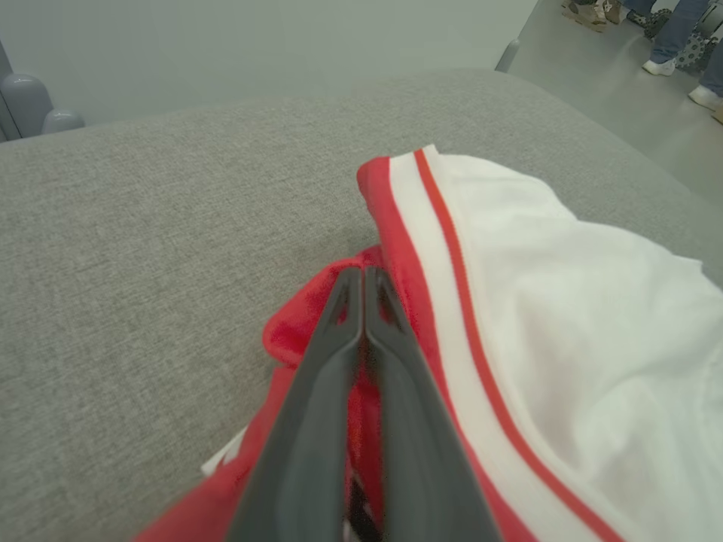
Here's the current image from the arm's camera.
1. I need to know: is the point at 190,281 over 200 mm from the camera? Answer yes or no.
No.
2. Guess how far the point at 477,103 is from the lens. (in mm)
About 335 mm.
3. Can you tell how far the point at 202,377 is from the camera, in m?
About 0.118 m.
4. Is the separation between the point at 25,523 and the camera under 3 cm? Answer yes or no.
No.
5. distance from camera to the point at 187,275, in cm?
About 13.9 cm.
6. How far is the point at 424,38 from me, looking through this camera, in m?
About 0.689 m.
